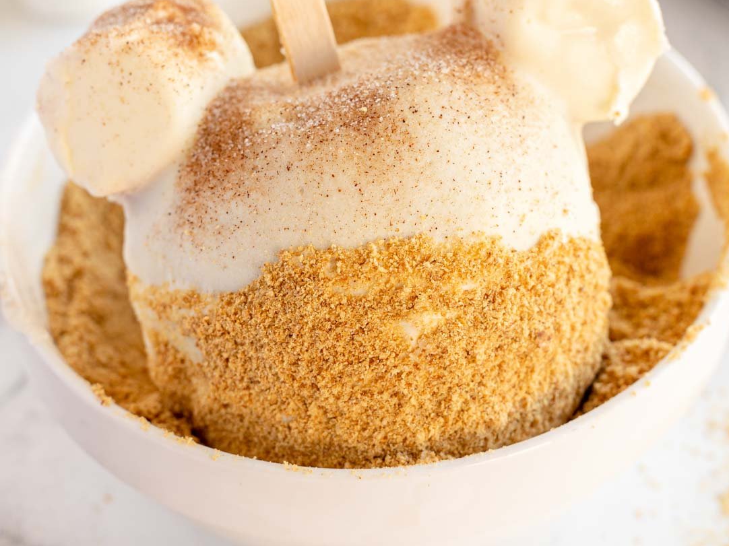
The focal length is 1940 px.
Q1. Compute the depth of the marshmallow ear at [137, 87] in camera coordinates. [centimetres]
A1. 36.0

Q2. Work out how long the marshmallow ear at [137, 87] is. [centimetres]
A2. 4.2

